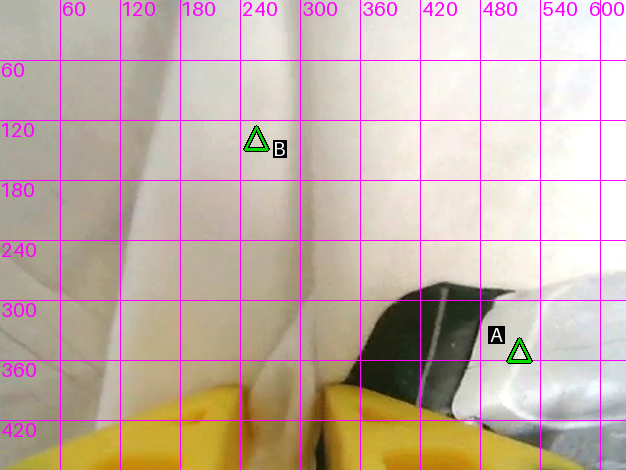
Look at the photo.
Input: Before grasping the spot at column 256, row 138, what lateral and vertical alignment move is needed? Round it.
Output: Centering the claw on the spot at column 256, row 138 means moving it 0 inches left and 2 inches up.
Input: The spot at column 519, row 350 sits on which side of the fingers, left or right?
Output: Relative to the end effector, the spot at column 519, row 350 falls on the right.
